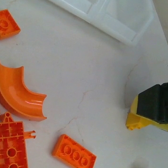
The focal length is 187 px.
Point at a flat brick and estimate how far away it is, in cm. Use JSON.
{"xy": [74, 155], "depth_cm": 25.6}
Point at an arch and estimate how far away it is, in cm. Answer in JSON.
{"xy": [19, 91], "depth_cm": 22.2}
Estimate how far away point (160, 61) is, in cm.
51.7
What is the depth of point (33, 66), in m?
0.258
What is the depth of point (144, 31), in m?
0.371
